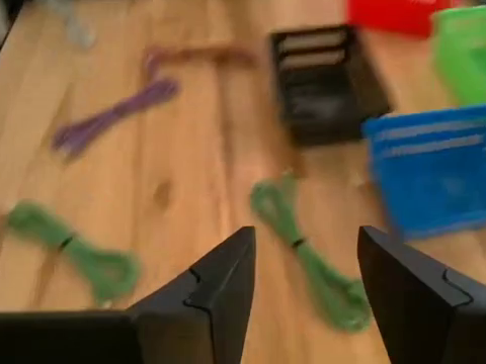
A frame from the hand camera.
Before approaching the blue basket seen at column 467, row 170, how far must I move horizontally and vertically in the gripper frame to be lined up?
18.7 cm right, 5.4 cm down
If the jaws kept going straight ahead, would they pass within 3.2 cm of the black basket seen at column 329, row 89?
No
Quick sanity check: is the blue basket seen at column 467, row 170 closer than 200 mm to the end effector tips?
No
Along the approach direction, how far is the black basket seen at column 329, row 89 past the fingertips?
33.7 cm
